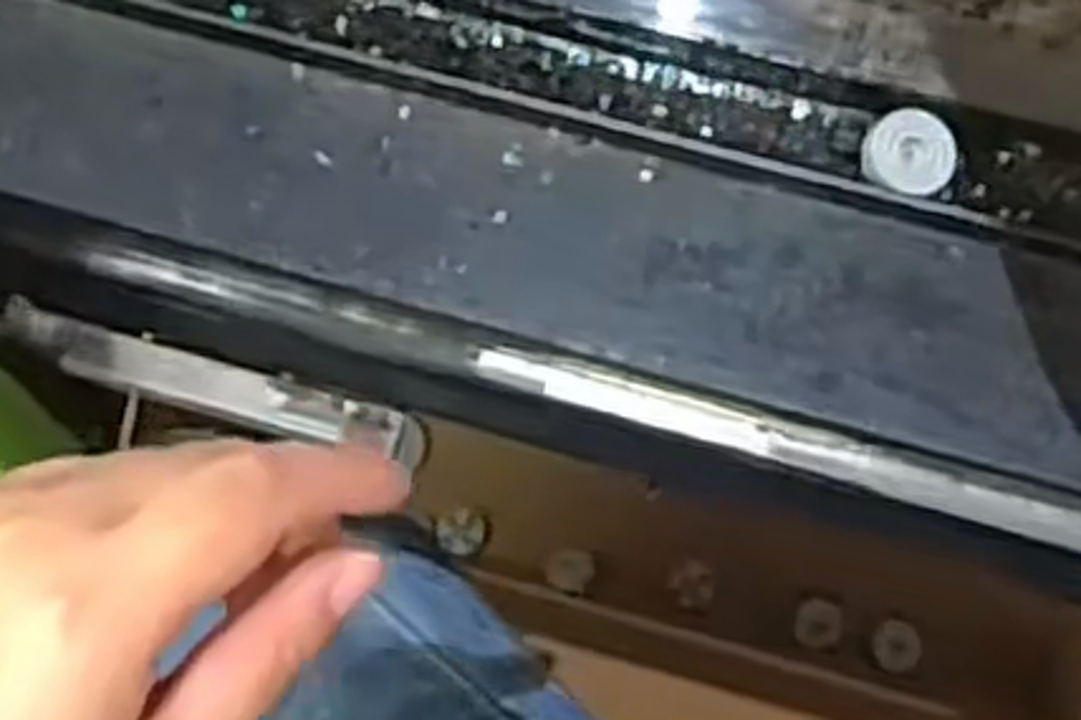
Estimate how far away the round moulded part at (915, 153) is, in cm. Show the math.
Edges: (860, 153), (959, 153)
Physical span ≈ 3.4 cm
Span in the image = 959 - 860 = 99 px
Focal length ≈ 1530 px
Depth = focal length × physical span / span in the image = 1530 × 3.4 / 99 = 52.5 cm
